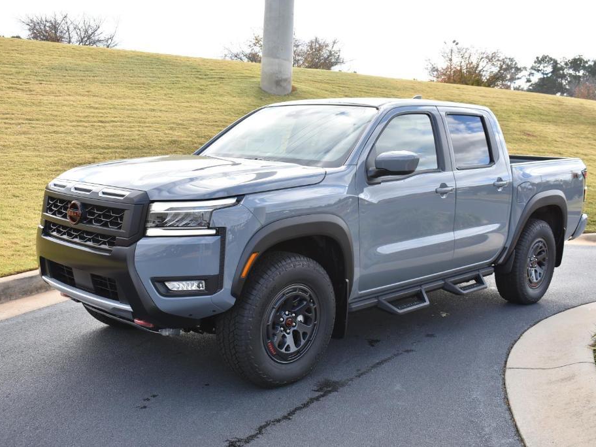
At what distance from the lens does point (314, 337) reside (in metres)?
4.50

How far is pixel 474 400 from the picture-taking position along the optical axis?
4.30 meters

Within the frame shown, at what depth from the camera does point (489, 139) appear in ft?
20.1

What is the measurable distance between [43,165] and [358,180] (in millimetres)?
11231

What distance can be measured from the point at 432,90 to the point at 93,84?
52.2 ft

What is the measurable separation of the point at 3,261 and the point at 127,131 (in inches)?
444

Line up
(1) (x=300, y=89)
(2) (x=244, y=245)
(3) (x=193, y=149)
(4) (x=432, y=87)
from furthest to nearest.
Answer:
(4) (x=432, y=87) → (1) (x=300, y=89) → (3) (x=193, y=149) → (2) (x=244, y=245)

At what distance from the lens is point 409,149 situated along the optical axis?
5.23 meters

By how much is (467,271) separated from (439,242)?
0.77 meters

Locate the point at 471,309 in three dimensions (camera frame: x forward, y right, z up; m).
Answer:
(6.61, 1.76, -0.87)

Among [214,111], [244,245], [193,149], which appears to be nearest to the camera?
[244,245]

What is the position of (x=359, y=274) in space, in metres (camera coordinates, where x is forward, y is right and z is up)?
(4.70, 0.44, -0.36)

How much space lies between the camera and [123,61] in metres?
27.7

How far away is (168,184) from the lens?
391 centimetres

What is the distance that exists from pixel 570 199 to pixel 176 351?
444 centimetres

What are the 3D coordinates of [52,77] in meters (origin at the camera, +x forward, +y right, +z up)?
(23.06, -8.69, 5.17)

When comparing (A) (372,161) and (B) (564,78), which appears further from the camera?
(B) (564,78)

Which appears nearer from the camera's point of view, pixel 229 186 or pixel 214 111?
pixel 229 186

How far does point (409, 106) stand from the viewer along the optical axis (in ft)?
17.5

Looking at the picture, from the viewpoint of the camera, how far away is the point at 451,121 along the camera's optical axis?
575 centimetres

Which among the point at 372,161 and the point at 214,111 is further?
the point at 214,111

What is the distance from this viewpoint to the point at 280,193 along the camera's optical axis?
4.14 meters

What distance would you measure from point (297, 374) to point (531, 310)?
3213 mm
